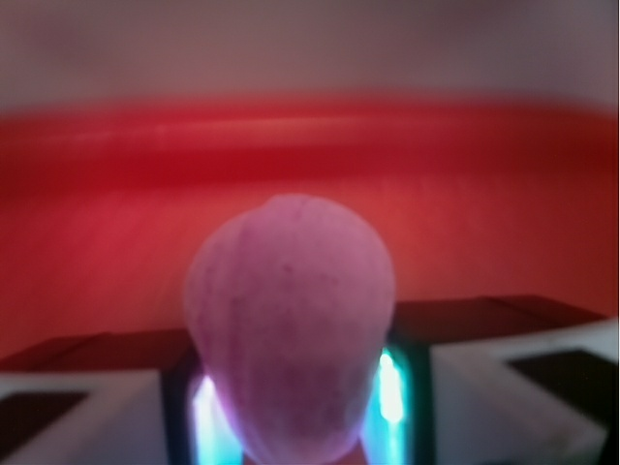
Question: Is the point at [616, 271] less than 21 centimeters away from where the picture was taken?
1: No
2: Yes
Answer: 2: Yes

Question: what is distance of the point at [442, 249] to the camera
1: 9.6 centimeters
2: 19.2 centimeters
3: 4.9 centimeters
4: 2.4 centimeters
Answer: 1: 9.6 centimeters

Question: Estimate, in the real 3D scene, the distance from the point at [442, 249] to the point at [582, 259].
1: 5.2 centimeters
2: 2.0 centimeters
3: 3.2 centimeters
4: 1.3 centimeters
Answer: 1: 5.2 centimeters

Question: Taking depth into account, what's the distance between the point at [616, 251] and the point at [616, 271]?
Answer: 0.7 centimeters.

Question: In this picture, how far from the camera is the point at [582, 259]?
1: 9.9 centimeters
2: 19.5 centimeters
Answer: 1: 9.9 centimeters

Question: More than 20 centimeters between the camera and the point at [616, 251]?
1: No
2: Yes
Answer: 1: No

